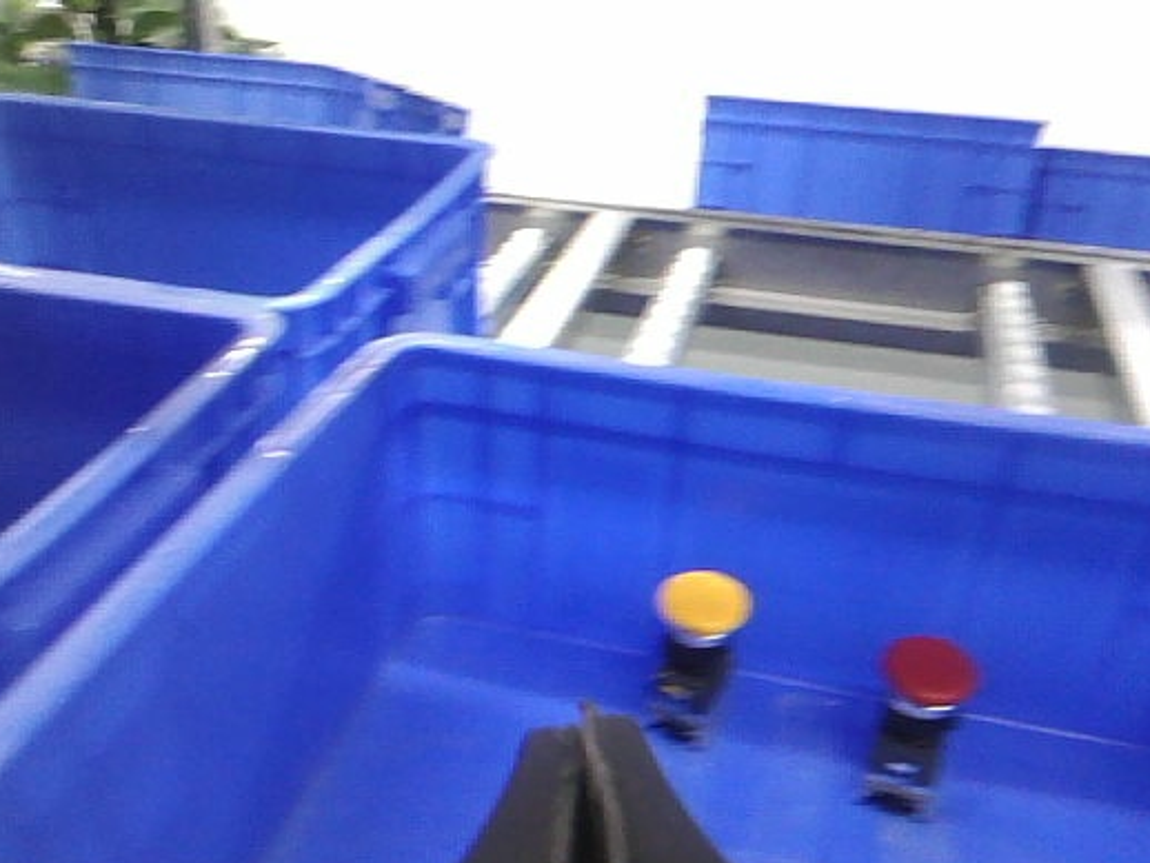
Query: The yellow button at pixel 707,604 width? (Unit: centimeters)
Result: 4.2 centimeters
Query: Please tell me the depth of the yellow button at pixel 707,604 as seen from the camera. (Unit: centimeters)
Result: 48.5 centimeters
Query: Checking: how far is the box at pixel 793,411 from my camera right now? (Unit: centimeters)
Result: 47.4 centimeters
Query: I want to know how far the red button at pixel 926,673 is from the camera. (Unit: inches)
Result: 17.9 inches
